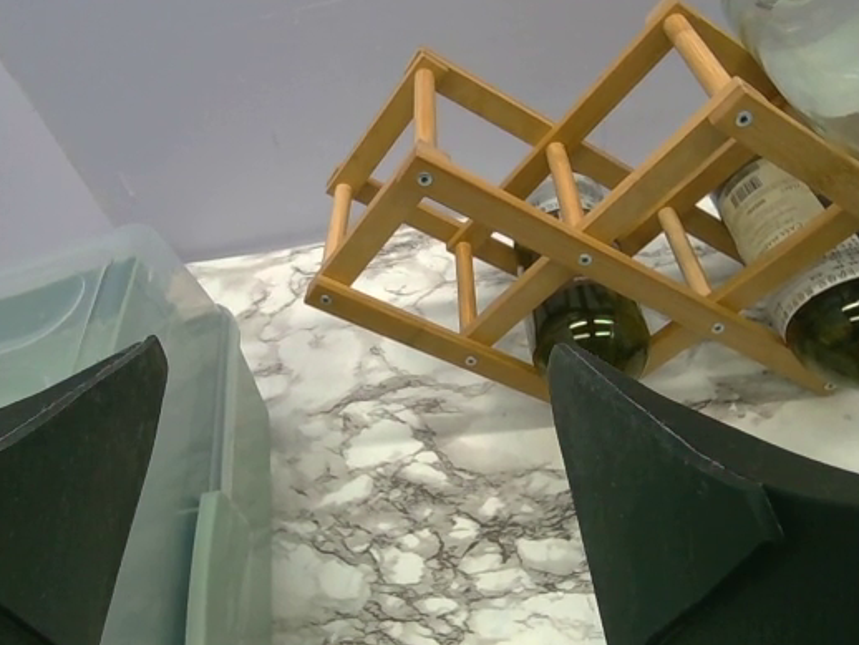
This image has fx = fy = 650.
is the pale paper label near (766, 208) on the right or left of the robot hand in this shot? right
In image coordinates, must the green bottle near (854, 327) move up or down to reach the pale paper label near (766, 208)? up
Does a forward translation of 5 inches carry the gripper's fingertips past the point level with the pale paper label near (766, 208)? No.
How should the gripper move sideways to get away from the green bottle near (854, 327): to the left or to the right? left
